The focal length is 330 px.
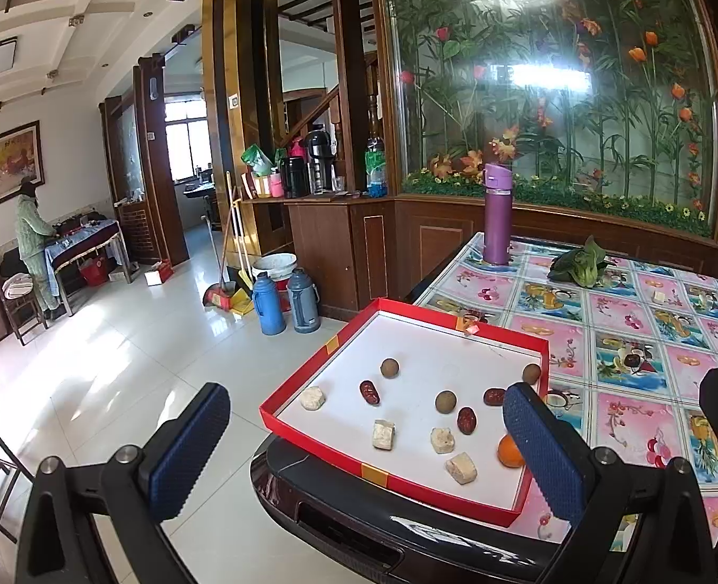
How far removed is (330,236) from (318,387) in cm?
147.0

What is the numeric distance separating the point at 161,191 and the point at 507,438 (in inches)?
150.63

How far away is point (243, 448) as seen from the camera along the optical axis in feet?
3.751

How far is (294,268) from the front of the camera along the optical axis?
1916 millimetres

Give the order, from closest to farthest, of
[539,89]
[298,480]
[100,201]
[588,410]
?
[298,480] < [588,410] < [539,89] < [100,201]

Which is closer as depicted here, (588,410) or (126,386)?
(588,410)

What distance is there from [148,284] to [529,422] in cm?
358.9

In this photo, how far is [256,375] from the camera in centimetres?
157.5

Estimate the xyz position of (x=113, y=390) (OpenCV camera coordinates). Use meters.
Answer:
(-1.435, 0.568, 1.429)

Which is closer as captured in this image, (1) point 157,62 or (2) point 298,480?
(2) point 298,480

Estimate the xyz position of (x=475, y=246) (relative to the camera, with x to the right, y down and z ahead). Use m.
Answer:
(0.294, -0.115, 0.777)

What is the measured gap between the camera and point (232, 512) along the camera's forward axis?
34.35 inches

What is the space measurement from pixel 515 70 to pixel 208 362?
2.199 meters

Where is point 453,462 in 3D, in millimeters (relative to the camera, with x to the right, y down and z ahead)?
(81, 146, 244)

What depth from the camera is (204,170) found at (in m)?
4.744

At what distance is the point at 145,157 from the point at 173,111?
2.041 meters

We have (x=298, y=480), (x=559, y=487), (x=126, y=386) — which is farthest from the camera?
(x=126, y=386)

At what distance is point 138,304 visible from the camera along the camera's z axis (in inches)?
96.63

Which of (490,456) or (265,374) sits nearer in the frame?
(490,456)

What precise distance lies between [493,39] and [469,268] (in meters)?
1.283

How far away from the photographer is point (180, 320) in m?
2.134

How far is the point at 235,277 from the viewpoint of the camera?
238.2 centimetres

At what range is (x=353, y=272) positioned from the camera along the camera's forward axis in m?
1.788
